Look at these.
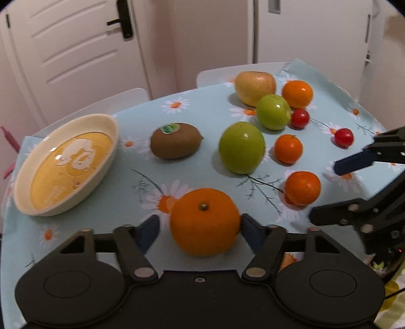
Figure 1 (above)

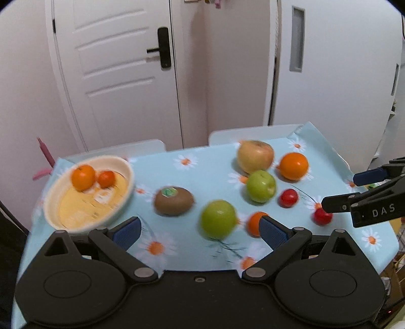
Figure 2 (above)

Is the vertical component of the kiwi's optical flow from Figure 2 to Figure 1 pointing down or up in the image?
Up.
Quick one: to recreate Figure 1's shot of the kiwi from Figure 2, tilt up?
No.
